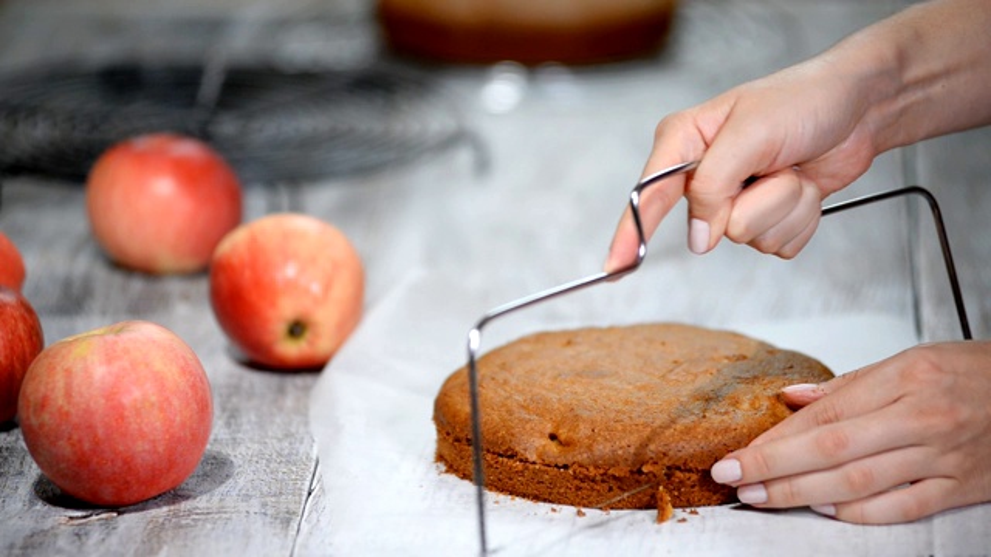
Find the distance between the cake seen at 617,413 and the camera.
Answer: I'd estimate 86.7 centimeters.
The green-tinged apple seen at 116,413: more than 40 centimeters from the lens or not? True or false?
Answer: true
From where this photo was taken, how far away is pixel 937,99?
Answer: I'd say 92.9 centimeters.
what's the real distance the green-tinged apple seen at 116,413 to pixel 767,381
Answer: They're about 28.5 centimeters apart.
